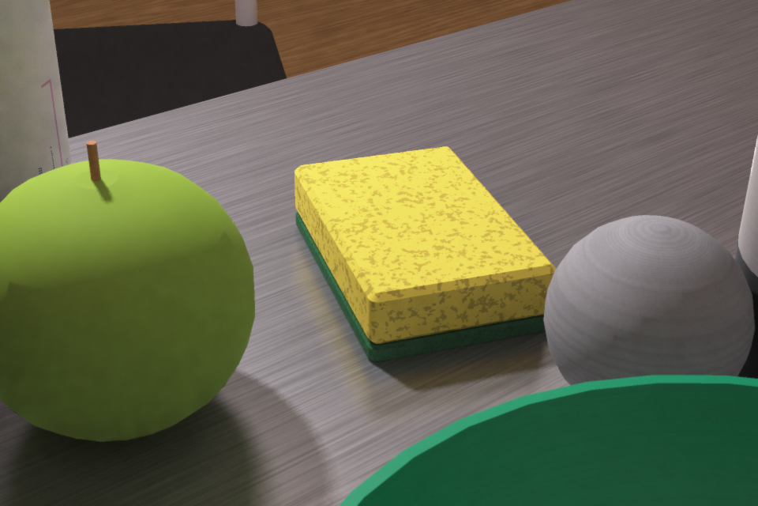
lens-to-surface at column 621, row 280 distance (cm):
29.6
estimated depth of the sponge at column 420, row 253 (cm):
35.8
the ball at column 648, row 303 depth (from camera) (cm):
29.3
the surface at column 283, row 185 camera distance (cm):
45.0
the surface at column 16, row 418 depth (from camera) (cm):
32.4
